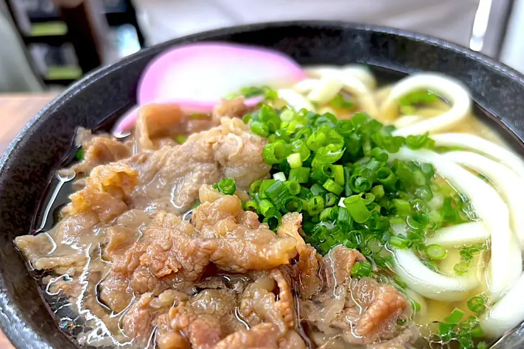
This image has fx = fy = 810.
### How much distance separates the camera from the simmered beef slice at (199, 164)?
28.6 centimetres or so.

